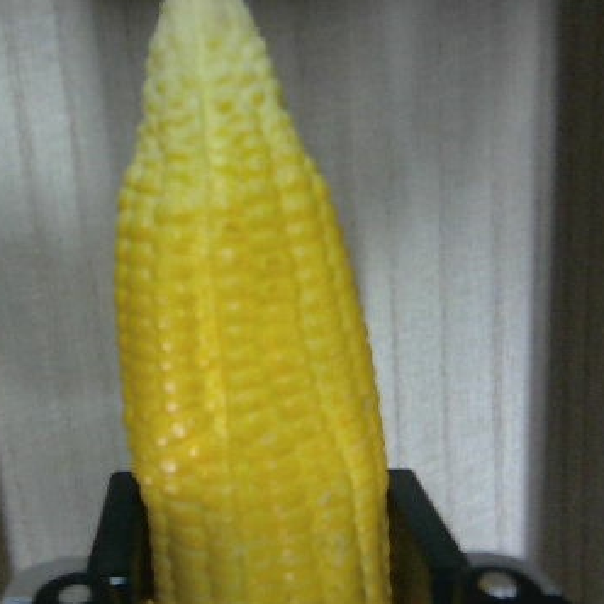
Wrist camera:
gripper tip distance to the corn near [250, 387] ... 1.7 in
